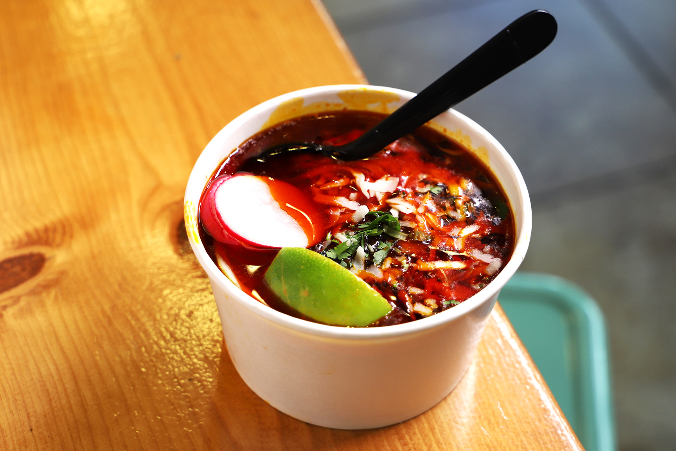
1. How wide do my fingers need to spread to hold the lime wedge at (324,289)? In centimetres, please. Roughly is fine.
approximately 2 cm
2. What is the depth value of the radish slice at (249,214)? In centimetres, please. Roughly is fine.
approximately 29 cm
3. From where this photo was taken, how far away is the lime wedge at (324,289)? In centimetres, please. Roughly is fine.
approximately 26 cm
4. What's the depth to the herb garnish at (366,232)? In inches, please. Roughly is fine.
approximately 11 in
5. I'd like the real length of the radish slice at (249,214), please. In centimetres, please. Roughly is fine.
approximately 4 cm
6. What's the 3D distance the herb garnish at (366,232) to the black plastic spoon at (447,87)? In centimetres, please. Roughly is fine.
approximately 6 cm
